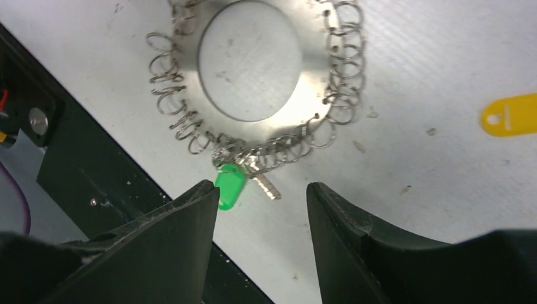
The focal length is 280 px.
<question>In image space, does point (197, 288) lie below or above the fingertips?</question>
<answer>below</answer>
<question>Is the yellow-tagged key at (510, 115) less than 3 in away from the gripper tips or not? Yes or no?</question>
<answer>no</answer>
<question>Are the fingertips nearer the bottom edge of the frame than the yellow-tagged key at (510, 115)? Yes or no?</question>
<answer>yes</answer>
